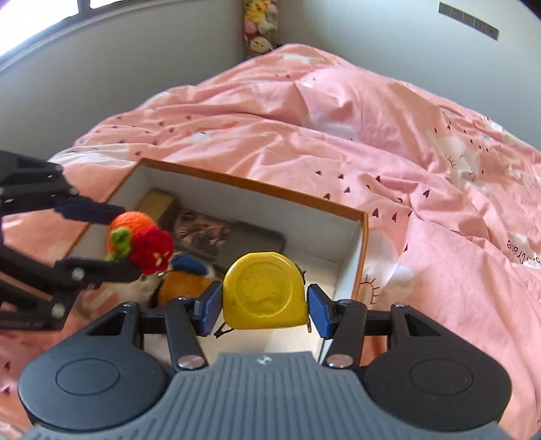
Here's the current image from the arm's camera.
What's the depth of the surface at (425, 300) in this frame?
231 mm

Calculate the distance from the surface at (115, 209) to the surface at (131, 192).
153 mm

Of the surface at (65, 283) and the surface at (187, 76), which has the smaller depth?
The surface at (65, 283)

